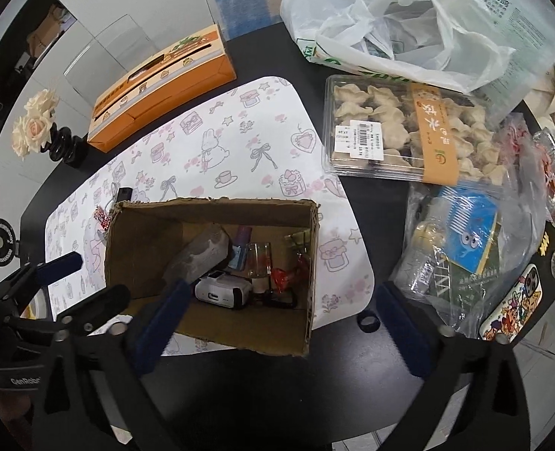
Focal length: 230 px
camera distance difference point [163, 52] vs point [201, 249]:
6.9 cm
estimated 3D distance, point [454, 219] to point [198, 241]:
31.4 cm
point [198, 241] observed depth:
27.1 cm
